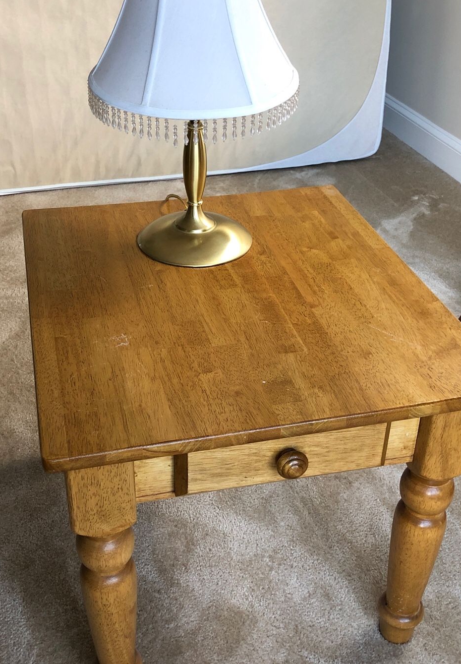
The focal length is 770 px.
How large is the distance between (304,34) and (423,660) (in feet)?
6.81

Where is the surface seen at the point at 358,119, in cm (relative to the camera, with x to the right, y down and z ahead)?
(47, -78, 287)

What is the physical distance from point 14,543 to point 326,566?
1.86 ft

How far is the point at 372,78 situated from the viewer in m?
2.78

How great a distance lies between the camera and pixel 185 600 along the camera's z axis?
1317 mm

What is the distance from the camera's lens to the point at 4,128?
252 centimetres

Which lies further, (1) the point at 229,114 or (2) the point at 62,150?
(2) the point at 62,150

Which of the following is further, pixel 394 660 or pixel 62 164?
pixel 62 164

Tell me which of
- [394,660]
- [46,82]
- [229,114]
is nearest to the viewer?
[229,114]

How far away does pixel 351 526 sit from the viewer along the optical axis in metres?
1.46

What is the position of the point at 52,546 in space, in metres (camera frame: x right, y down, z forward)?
(-0.32, 0.39, 1.40)

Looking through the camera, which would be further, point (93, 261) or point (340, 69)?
point (340, 69)

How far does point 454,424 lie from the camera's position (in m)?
1.01

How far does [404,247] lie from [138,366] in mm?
1553

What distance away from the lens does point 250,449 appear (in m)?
0.97

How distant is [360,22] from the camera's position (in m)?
2.68

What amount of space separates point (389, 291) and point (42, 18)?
171 centimetres

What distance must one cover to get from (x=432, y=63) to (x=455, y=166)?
1.29 feet

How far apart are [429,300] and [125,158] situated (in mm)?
1749

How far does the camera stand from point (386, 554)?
141cm

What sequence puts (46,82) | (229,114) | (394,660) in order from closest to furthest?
(229,114) → (394,660) → (46,82)

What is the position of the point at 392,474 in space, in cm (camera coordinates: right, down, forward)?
(33, 29, 158)

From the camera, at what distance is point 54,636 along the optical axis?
4.09ft
